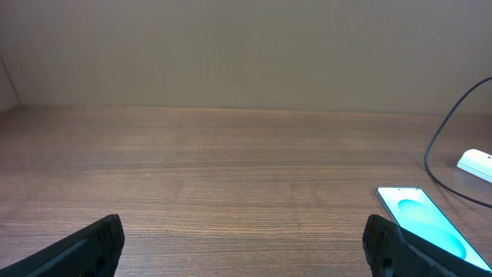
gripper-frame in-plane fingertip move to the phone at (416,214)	Right by 22.6 centimeters, down by 16.2 centimeters
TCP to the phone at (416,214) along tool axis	18.1 centimeters
